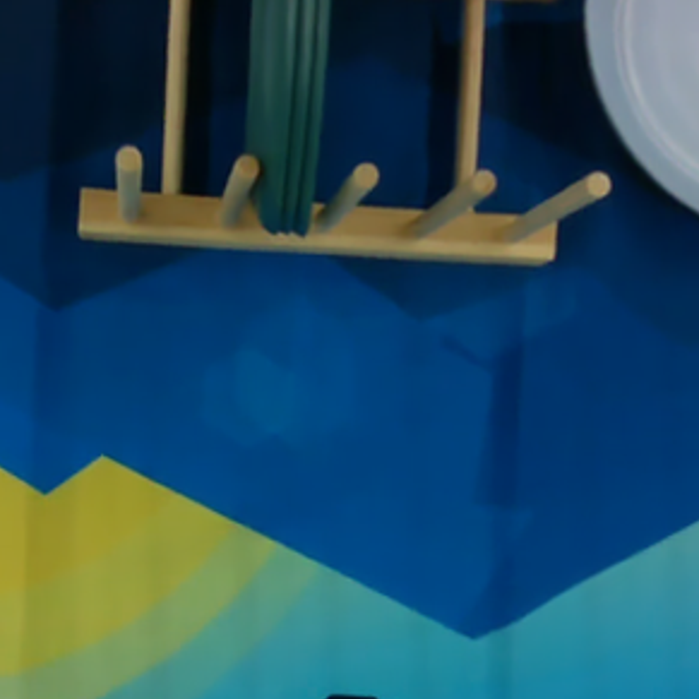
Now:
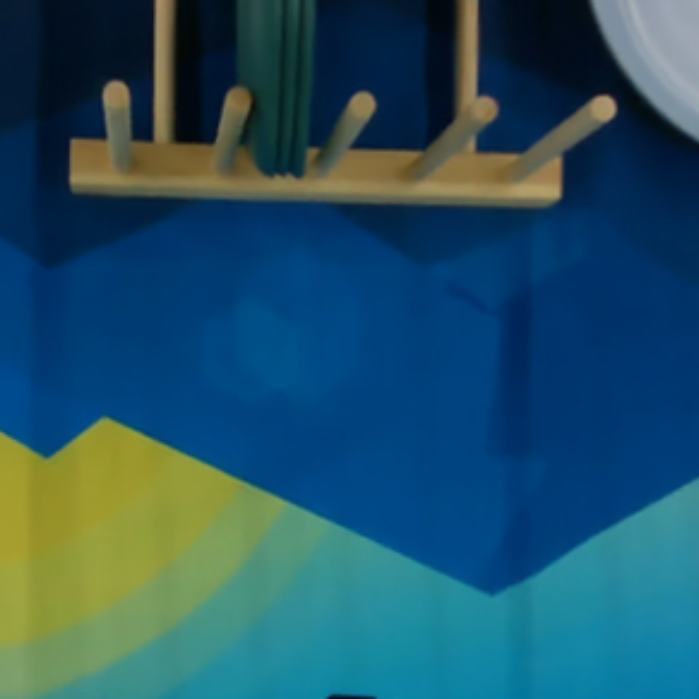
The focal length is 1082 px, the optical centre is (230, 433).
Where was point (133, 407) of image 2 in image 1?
[130, 446]
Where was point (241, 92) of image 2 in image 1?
[249, 160]
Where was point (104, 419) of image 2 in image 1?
[102, 458]
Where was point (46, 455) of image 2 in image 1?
[44, 491]
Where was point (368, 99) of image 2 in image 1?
[372, 170]
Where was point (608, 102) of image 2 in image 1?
[604, 179]
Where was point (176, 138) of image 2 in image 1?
[183, 189]
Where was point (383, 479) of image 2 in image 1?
[372, 524]
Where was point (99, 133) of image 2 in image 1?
[109, 186]
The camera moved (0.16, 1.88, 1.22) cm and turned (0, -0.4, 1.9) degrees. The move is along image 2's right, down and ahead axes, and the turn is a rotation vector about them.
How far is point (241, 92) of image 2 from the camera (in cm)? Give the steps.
In image 1: (249, 160)
Lens distortion: small
Corrected for the turn = (249, 160) rotated by (0, 0.4, -1.9) degrees = (247, 159)
Disparity in y = 159 - 92 = 67 px
Pixels from centre = 159 - 433 = -274 px
Depth = (focal length · move down - pixels from centre · move ahead) / disparity = (1082 · 1.88 - (-274) · 1.22) / 67 = (2034.16 - (-334.28)) / 67 = 2368.44 / 67 = 35.3 cm
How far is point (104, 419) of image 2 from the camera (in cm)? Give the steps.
In image 1: (102, 458)
Lens distortion: small
Corrected for the turn = (102, 458) rotated by (0, 0.4, -1.9) degrees = (111, 462)
Disparity in y = 462 - 419 = 43 px
Pixels from centre = 462 - 433 = 29 px
Depth = (focal length · move down - pixels from centre · move ahead) / disparity = (1082 · 1.88 - 29 · 1.22) / 43 = (2034.16 - 35.38) / 43 = 1998.78 / 43 = 46.5 cm
